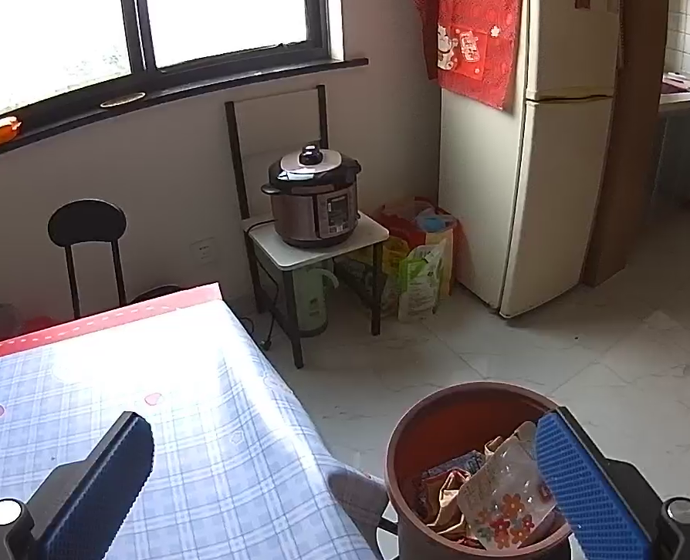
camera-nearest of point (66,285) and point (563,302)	point (66,285)
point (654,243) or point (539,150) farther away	point (654,243)
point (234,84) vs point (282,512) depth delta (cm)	101
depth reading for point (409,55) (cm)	169
